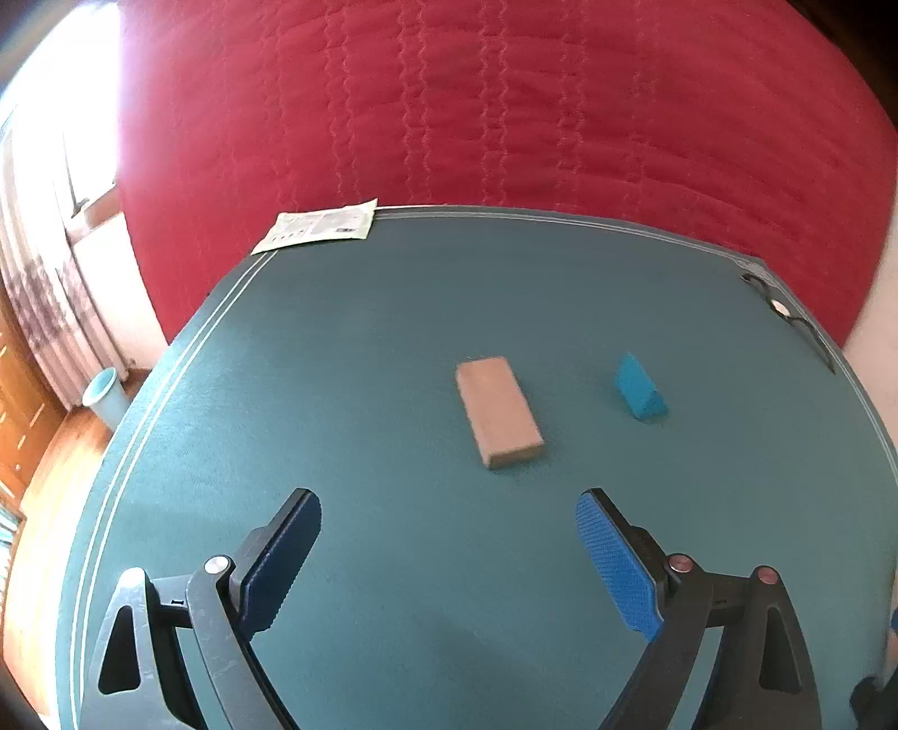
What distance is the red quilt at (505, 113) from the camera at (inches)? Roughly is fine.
13 inches.

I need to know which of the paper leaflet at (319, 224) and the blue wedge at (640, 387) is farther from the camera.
The paper leaflet.

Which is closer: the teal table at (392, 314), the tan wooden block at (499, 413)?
The tan wooden block.

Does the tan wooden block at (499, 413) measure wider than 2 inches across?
No.

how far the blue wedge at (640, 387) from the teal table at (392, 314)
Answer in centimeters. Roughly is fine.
17 centimeters.

